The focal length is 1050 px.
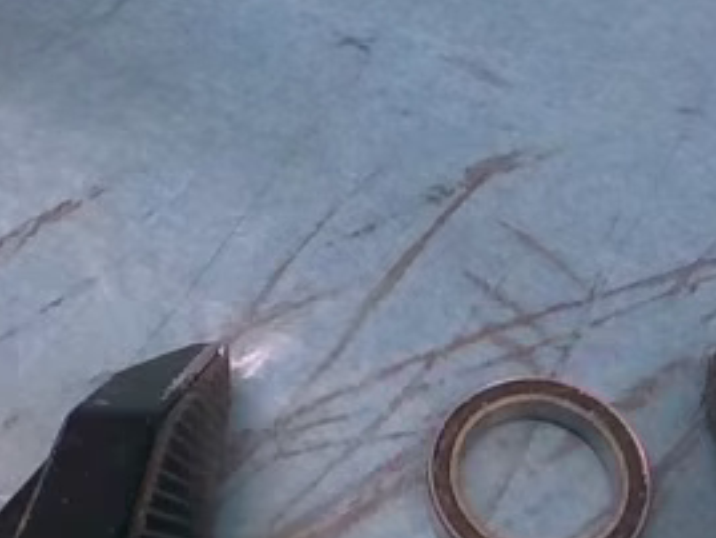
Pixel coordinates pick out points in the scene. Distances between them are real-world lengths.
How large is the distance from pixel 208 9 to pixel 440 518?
0.074 m

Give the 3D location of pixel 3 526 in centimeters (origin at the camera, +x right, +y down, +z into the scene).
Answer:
(-2.6, 1.9, 7.6)

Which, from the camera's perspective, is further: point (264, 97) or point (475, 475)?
point (264, 97)

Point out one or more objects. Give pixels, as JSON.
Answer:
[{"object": "tiny thin black ring", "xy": [541, 486]}]

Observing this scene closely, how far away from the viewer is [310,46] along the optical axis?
5.27 inches

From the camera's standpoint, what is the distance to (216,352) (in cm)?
10.2

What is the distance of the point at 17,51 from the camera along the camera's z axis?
5.13 inches

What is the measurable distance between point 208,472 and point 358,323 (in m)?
0.023

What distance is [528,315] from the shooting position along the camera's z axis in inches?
4.41

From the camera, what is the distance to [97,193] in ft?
0.387

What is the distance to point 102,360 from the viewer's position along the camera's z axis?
0.106m

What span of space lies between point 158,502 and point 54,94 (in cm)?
6.5

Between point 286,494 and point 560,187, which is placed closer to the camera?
point 286,494

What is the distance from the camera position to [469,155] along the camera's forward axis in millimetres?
125

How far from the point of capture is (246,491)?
9.9 cm

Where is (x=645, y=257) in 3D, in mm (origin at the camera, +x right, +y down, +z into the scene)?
(32, -1, 118)

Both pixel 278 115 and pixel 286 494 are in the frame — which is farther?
pixel 278 115

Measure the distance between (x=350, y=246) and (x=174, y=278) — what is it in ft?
0.064
